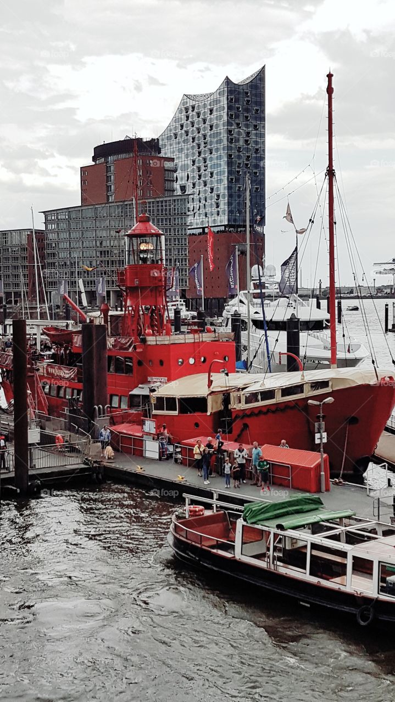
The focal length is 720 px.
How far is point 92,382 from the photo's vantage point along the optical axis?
31781 mm

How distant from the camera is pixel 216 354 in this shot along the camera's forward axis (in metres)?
35.8

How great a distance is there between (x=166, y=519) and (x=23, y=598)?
677cm

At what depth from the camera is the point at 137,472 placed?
1107 inches

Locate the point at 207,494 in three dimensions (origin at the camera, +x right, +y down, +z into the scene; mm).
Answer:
(343, 4982, 25094)

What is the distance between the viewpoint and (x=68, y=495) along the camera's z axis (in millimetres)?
27859

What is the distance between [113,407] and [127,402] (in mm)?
1251

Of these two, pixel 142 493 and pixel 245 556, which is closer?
pixel 245 556

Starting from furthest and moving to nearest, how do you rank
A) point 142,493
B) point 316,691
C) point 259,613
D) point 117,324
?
1. point 117,324
2. point 142,493
3. point 259,613
4. point 316,691

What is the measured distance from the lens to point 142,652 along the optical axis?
16078mm

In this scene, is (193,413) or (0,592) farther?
(193,413)

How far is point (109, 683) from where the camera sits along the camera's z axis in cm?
1502

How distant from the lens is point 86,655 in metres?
16.0

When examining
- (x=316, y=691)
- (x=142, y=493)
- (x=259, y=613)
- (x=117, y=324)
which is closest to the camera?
(x=316, y=691)

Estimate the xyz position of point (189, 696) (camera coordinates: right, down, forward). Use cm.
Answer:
(-15, 692, 1448)

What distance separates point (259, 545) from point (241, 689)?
482 cm

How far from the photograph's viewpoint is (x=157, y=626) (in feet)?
56.6

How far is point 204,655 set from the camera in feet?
52.3

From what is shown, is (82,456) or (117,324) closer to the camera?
(82,456)

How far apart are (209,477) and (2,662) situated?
1202 cm

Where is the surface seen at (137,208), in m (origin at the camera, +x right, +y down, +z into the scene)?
(-3.45, -8.18, 41.34)

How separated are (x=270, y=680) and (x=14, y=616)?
6639 millimetres

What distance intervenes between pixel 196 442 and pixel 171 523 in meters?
4.75
